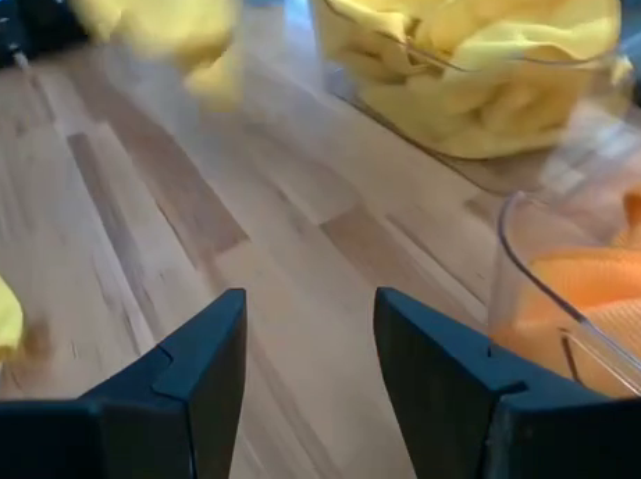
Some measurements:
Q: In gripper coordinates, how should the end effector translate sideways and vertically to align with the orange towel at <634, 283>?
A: In the tool frame, pointing the fingers straight at the orange towel at <634, 283> calls for a shift of 0.132 m to the right and 0.026 m down.
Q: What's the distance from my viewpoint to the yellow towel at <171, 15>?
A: From where the picture was taken, the yellow towel at <171, 15> is about 0.206 m away.
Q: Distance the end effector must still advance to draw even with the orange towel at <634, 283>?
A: Only counting the approach direction, the orange towel at <634, 283> is forward of the fingertip plane by 0.064 m.
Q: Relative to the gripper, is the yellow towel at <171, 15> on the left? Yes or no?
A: Yes.
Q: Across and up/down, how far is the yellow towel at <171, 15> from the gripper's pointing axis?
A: To line the gripper up with the yellow towel at <171, 15> in its own frame, it should move 0.058 m to the left and 0.076 m up.
